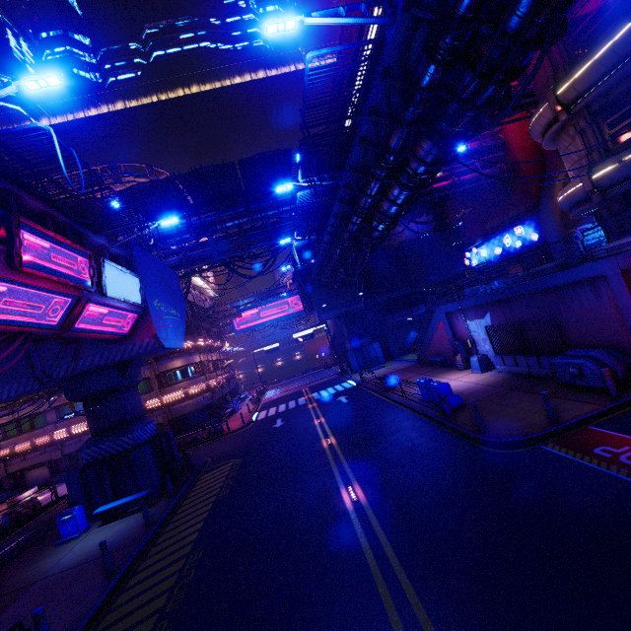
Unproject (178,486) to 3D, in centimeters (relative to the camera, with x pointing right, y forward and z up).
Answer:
(-737, 1703, -923)

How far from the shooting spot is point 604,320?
12320 mm

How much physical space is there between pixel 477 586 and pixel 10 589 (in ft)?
53.0

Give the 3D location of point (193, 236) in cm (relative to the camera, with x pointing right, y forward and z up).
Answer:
(-1105, 2864, 720)

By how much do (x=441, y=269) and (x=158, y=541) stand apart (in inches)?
1500

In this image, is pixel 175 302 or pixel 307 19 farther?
pixel 175 302

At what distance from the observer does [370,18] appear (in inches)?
308

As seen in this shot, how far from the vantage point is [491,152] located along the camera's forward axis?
29.9 m

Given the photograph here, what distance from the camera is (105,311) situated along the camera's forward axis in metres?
13.5

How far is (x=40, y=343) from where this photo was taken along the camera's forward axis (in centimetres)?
1614

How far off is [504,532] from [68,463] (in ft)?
122

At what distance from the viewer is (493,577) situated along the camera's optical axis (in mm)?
6008

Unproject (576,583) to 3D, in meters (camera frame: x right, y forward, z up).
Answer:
(4.46, 5.40, -4.58)

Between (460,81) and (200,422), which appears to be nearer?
(460,81)

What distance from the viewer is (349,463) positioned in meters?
13.2

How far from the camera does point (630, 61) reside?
13.3 metres

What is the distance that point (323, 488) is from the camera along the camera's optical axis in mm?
11805

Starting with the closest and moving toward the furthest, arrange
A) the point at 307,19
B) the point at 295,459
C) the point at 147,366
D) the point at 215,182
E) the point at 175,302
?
1. the point at 307,19
2. the point at 295,459
3. the point at 175,302
4. the point at 215,182
5. the point at 147,366

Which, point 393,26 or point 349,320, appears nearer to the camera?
point 393,26

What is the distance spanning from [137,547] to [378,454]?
9.69 meters

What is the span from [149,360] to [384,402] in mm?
23875

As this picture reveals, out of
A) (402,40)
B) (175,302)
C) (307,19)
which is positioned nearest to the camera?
(307,19)

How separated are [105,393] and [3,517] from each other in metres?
11.5
